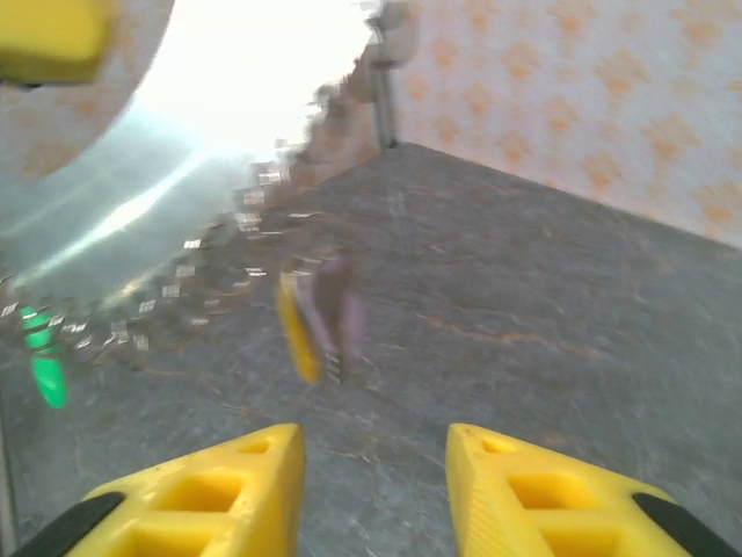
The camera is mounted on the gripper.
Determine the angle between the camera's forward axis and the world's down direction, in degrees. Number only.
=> 52
